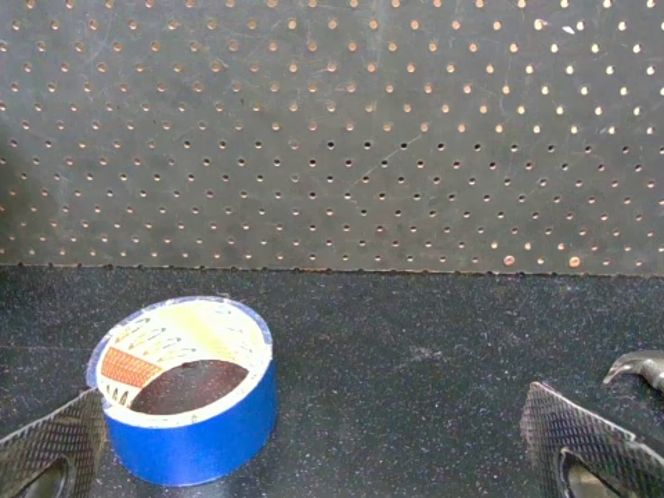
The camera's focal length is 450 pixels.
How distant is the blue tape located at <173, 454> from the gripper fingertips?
14.1 centimeters.
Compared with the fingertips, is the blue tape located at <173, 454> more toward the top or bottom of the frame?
The blue tape located at <173, 454> is nearer the bottom of the frame than the fingertips.
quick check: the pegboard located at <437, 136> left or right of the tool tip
Going by the photo, right.
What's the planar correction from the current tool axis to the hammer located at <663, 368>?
It's 20.0 centimeters right and 10.8 centimeters down in the gripper's frame.
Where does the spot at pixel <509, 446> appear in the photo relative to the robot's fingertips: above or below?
In the photo, the spot at pixel <509, 446> is below the robot's fingertips.
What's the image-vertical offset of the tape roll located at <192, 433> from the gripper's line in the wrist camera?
Target offset 9.3 centimeters down.
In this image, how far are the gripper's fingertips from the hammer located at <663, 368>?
Around 26.1 centimeters, I'd say.
